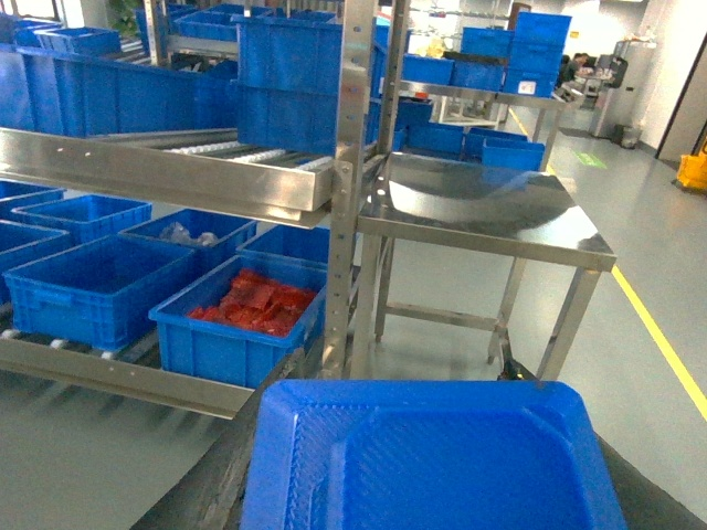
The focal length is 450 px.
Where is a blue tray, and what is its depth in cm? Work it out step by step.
Location: (431, 458)
Edges: (252, 454), (601, 454)
Size in pixels = 601 − 252 = 349 px
Physical size ≈ 5.1 cm
Distance from the camera = focal length × physical size ÷ size in pixels = 450 × 5.1 ÷ 349 = 6.6 cm
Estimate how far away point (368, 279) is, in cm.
104.1
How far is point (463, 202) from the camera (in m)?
1.112
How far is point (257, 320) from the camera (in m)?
1.217
